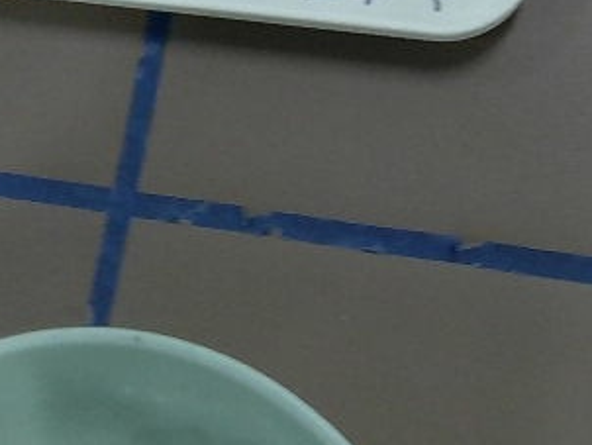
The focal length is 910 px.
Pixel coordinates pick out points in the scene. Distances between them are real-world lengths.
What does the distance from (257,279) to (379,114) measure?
7.6 centimetres

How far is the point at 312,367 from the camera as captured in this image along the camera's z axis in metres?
0.327

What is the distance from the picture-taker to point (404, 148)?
0.334 m

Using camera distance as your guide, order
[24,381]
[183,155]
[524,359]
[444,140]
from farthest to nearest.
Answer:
[183,155] > [444,140] > [524,359] > [24,381]

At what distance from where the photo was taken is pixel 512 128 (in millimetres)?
326

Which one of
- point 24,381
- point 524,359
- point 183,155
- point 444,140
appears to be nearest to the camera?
point 24,381

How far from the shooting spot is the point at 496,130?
32.7 centimetres

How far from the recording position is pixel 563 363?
1.009ft

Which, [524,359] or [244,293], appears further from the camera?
[244,293]

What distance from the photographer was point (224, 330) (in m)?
0.337

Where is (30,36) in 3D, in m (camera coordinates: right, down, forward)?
(-0.106, -0.075, 0.376)

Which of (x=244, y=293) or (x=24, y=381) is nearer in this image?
(x=24, y=381)

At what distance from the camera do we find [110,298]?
350mm

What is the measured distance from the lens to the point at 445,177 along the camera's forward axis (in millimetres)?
328

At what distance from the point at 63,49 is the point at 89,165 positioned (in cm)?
4.9

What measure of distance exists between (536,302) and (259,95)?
0.130m

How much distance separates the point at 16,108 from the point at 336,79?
5.07 inches

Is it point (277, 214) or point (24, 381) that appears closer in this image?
point (24, 381)

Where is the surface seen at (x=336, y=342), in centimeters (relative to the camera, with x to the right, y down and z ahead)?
(1.5, 4.3, 32.7)

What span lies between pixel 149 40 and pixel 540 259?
17.4cm

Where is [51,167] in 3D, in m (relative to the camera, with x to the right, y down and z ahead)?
(-0.095, -0.021, 0.364)

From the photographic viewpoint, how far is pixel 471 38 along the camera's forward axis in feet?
1.101

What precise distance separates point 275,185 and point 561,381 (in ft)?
0.414
